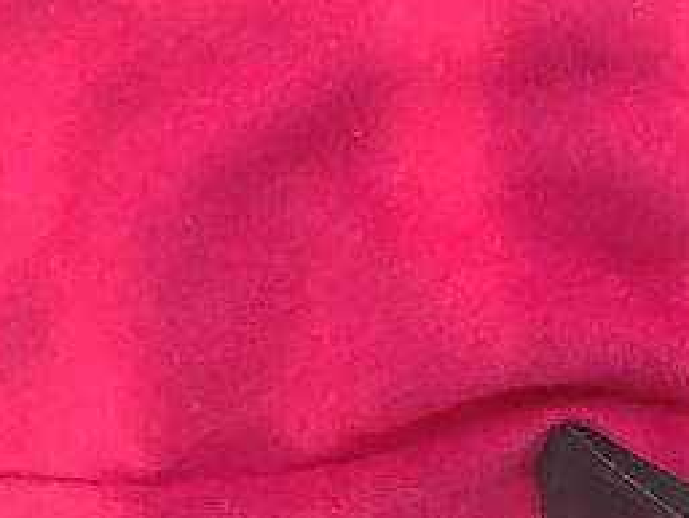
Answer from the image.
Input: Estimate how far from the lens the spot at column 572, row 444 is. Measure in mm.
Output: About 138mm from the camera.
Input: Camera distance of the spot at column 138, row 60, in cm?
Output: About 15.4cm from the camera.
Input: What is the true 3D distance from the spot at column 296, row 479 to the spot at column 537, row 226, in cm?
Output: Around 5.2cm.
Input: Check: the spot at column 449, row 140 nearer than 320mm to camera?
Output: yes
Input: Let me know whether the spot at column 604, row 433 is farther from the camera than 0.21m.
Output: no
